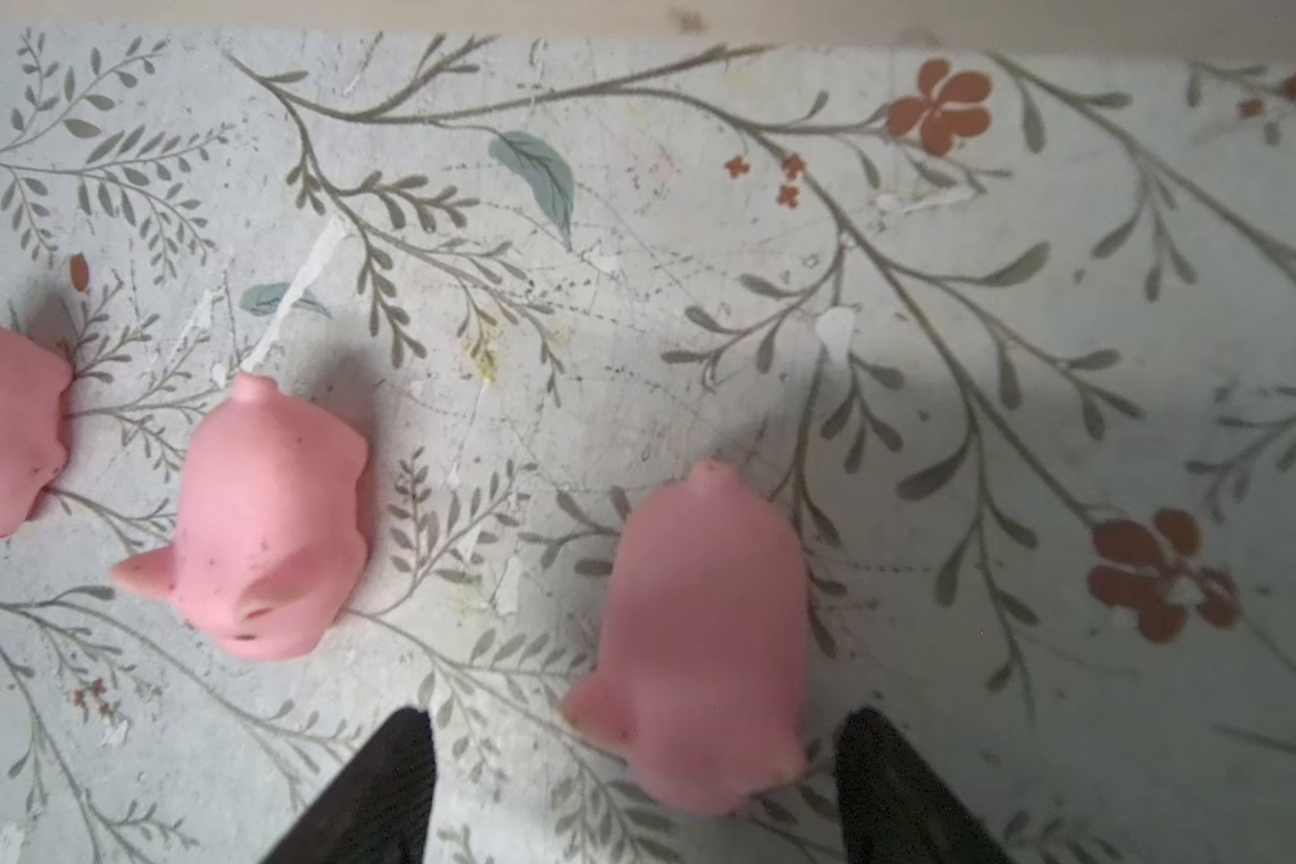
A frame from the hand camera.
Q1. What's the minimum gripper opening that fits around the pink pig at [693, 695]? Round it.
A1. 0.03 meters

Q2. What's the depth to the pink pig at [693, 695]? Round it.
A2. 0.09 meters

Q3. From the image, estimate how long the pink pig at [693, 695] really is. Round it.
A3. 0.04 meters

